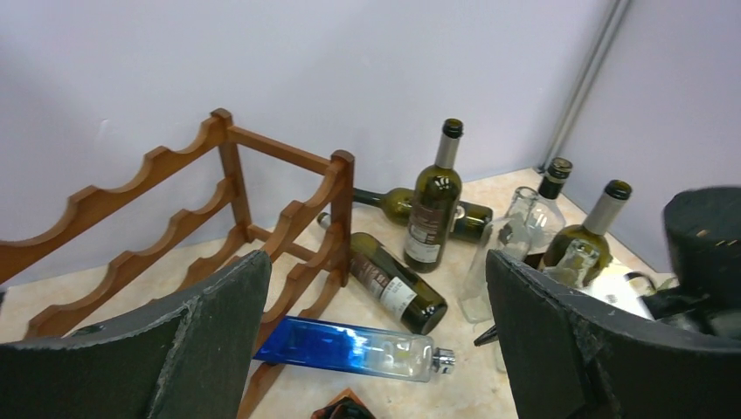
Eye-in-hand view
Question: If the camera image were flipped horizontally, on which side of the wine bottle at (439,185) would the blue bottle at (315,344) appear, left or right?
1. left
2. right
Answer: 2.

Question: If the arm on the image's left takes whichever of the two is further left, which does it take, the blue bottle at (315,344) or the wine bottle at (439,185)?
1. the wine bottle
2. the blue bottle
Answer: 2.

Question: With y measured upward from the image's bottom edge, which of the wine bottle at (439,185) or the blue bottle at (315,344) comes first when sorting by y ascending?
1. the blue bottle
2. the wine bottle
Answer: 1.

